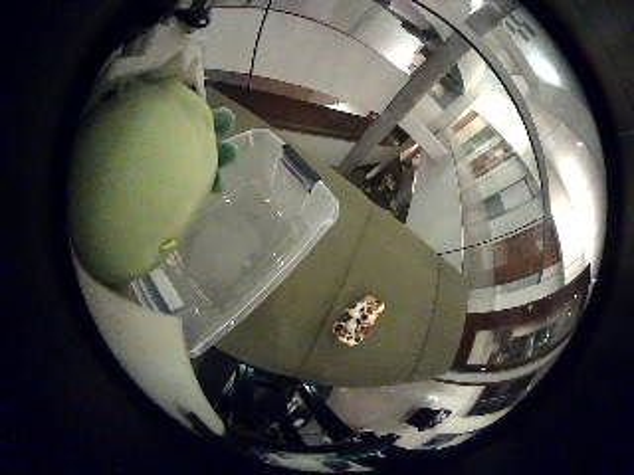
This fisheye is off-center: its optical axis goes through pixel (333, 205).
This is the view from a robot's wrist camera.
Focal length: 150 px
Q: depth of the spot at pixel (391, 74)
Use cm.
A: 312.1cm, roughly.
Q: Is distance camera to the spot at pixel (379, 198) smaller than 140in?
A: No.
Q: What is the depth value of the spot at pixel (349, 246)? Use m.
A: Looks like 0.527m.
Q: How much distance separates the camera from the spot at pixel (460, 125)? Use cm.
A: Depth: 463.2cm.
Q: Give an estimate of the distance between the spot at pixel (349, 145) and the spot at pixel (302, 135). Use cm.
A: approx 178.1cm
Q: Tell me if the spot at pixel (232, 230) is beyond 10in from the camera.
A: Yes.
